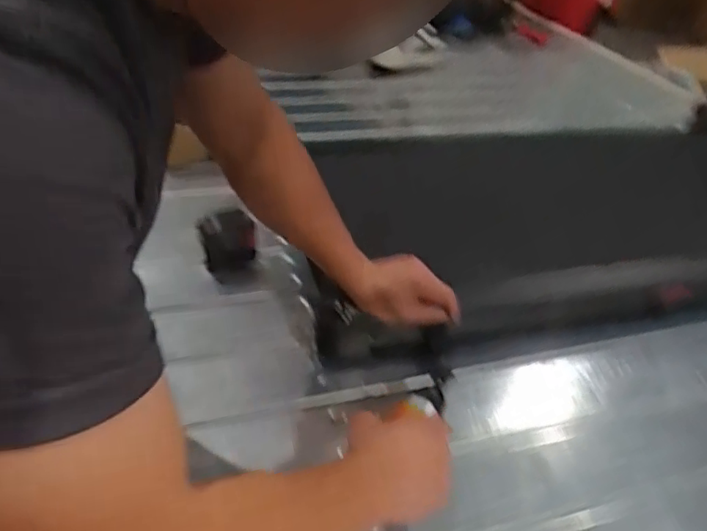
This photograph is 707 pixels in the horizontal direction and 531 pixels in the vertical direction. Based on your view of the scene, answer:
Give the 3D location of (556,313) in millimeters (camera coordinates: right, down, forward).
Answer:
(289, 68, 835)

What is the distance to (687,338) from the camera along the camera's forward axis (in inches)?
32.92

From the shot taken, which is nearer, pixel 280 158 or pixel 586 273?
pixel 280 158

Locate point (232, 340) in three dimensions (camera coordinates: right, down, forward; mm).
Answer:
(-155, 96, 752)

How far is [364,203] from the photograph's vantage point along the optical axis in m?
1.191

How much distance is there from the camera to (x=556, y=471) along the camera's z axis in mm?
649

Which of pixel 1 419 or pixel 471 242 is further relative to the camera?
pixel 471 242

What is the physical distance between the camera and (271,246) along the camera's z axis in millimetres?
945

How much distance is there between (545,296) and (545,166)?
0.477m

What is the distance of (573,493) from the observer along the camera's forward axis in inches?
24.73

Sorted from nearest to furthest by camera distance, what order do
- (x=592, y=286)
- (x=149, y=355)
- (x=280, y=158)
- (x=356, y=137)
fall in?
(x=149, y=355) → (x=280, y=158) → (x=592, y=286) → (x=356, y=137)

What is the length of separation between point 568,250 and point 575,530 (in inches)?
32.02

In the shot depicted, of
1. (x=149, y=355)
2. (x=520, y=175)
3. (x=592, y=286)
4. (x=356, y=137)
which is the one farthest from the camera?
(x=356, y=137)

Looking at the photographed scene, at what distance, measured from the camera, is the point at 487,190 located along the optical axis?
48.51 inches

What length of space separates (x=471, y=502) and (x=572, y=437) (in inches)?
6.69

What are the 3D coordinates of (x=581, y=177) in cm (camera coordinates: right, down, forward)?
(48.5, -18.7, 124.9)

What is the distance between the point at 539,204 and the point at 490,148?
7.06 inches

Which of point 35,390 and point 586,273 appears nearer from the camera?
point 35,390

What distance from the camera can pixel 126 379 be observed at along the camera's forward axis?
253 mm

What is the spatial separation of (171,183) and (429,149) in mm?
497

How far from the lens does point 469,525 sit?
0.578m

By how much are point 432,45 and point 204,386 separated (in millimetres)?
1613

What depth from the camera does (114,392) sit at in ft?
0.817
